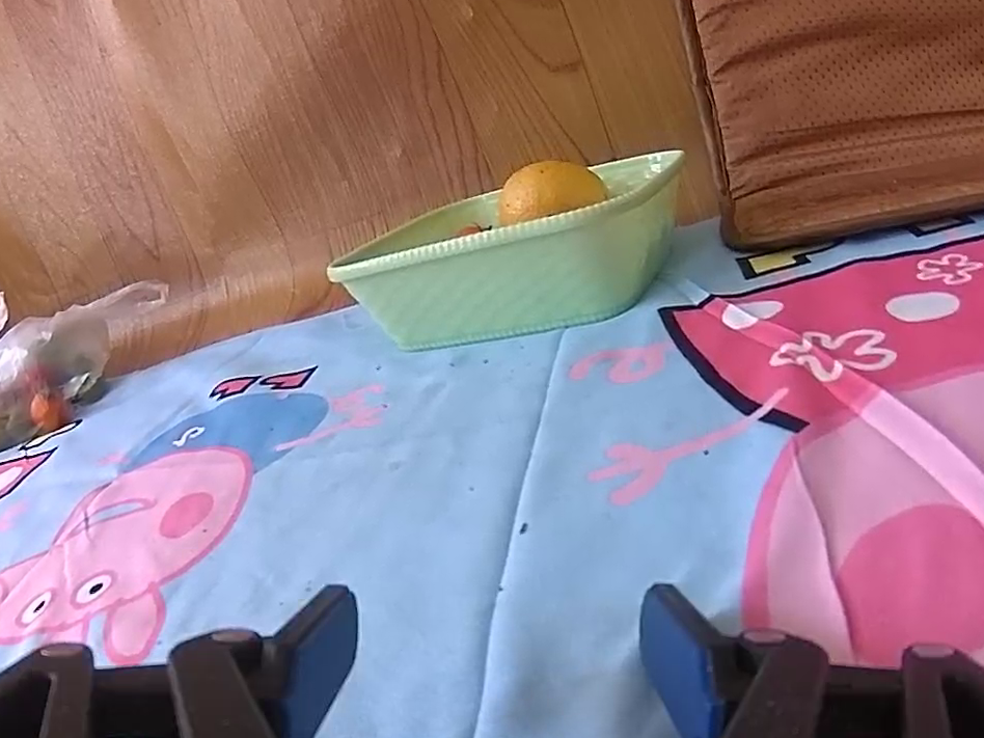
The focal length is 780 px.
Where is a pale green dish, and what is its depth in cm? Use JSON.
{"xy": [514, 281], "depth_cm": 33.6}
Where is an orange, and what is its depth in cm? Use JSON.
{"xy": [550, 191], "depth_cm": 40.8}
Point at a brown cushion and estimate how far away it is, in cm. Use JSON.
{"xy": [940, 31], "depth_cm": 38.8}
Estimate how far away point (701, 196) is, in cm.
48.5
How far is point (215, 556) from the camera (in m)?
0.258
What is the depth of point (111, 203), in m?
0.583
